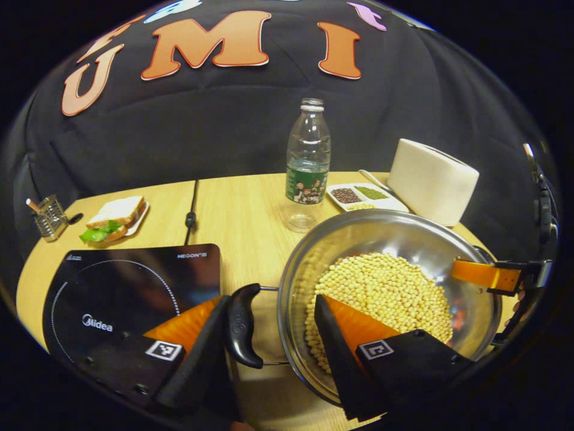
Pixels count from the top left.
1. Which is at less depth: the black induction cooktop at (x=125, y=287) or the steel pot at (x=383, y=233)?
black induction cooktop
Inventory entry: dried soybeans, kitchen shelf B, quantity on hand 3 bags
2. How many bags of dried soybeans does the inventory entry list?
The entry lists 3 bags of dried soybeans.
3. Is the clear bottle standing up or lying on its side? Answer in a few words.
Standing upright
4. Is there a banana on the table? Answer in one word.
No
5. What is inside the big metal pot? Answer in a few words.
Pale yellow beans
